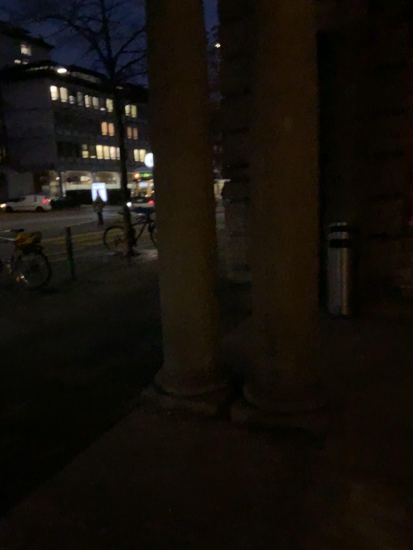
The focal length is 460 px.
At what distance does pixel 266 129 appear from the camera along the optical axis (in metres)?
2.63

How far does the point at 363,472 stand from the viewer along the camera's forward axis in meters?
2.33

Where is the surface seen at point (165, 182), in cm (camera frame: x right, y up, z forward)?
(-26, 55, 294)

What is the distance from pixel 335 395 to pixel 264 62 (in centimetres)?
219

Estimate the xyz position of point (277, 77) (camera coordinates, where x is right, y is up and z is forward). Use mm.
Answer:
(401, 1071, 2566)

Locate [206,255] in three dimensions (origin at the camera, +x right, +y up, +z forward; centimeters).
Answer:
(1, 9, 295)

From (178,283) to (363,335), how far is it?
211cm

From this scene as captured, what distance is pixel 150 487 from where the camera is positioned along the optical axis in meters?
2.30

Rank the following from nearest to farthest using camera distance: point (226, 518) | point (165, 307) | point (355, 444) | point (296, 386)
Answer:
point (226, 518) < point (355, 444) < point (296, 386) < point (165, 307)

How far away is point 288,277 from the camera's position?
8.80 ft

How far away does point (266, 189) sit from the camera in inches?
106

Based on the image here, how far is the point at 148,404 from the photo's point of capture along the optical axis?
315 cm

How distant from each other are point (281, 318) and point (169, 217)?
96 centimetres

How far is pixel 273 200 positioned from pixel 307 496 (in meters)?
1.56

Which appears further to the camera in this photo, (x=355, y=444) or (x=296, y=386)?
(x=296, y=386)

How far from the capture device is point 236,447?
2.63m

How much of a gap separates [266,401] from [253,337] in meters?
1.34

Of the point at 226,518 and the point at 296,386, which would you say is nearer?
the point at 226,518

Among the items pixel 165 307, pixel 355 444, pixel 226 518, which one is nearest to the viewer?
pixel 226 518

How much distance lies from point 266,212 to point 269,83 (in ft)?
2.37

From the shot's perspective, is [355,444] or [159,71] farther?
[159,71]

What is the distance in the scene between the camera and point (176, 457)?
8.38 ft

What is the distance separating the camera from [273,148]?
262 cm
